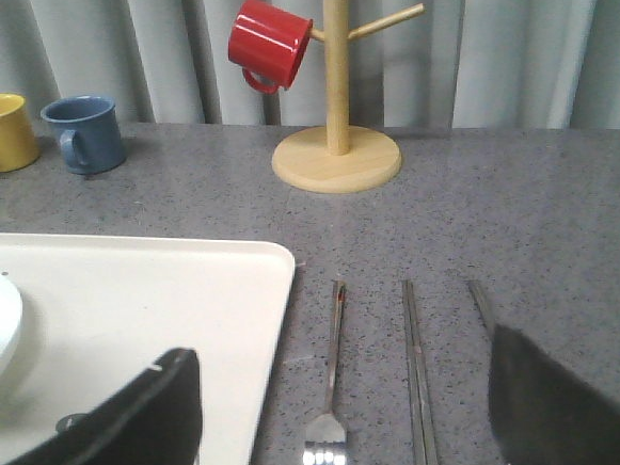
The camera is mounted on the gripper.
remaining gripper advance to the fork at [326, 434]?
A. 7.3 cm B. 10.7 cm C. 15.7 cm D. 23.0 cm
C
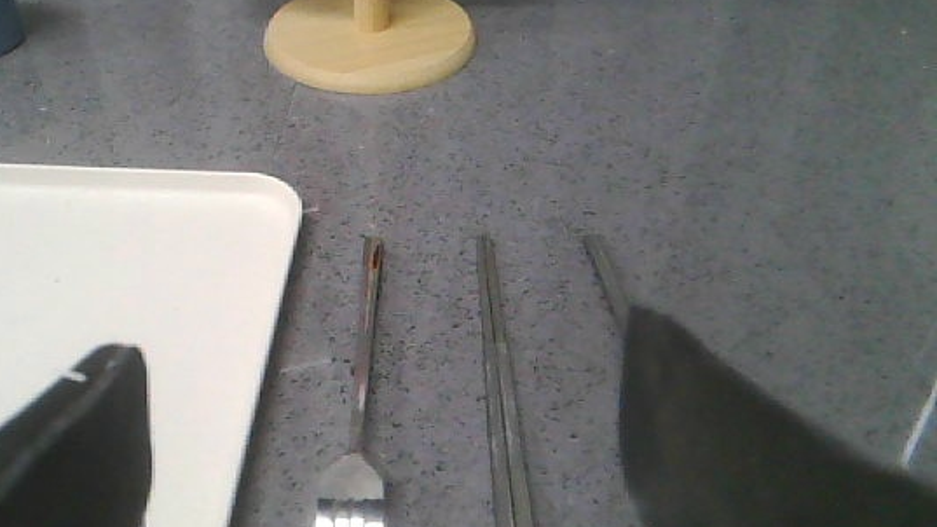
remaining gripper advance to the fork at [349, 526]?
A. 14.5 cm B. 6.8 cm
A
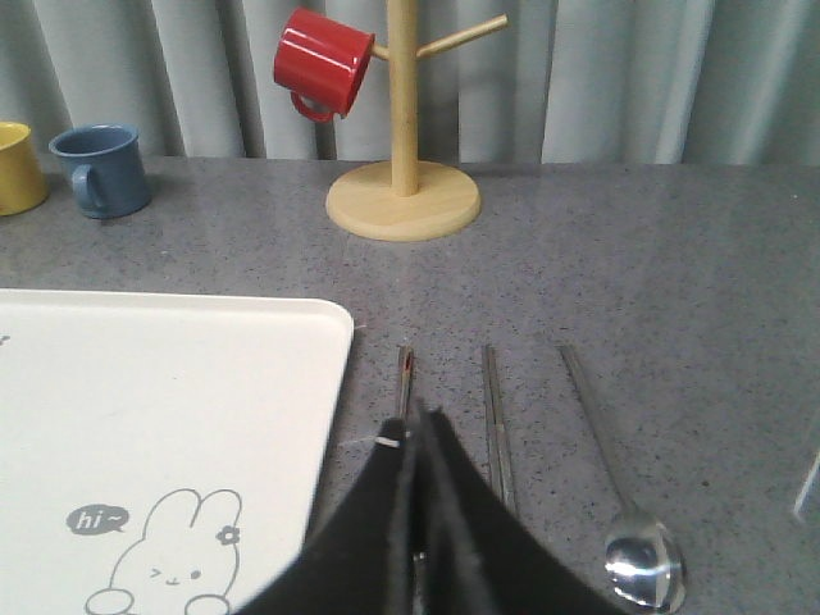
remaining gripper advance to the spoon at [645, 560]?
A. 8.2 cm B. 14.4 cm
B
